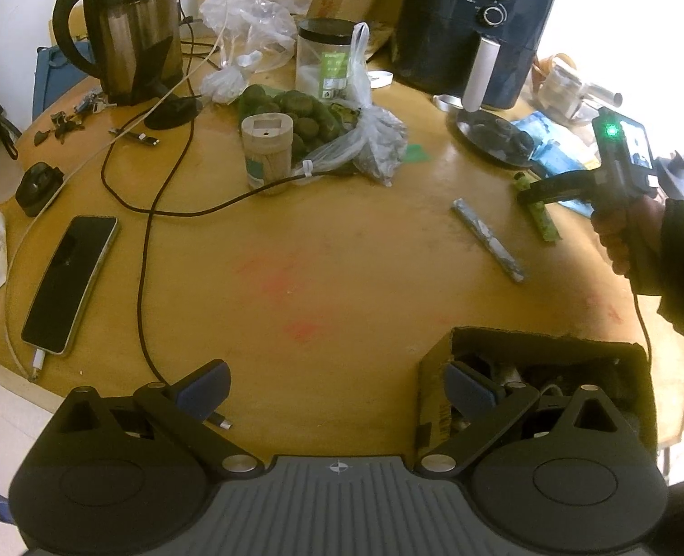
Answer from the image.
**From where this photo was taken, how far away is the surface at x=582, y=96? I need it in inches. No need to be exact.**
18 inches.

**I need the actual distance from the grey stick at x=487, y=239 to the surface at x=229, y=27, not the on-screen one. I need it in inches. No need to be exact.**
20 inches.

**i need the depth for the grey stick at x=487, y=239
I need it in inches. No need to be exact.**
13 inches.

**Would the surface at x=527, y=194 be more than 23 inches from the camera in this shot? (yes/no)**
No.

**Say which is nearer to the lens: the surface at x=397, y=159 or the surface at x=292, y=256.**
The surface at x=292, y=256.

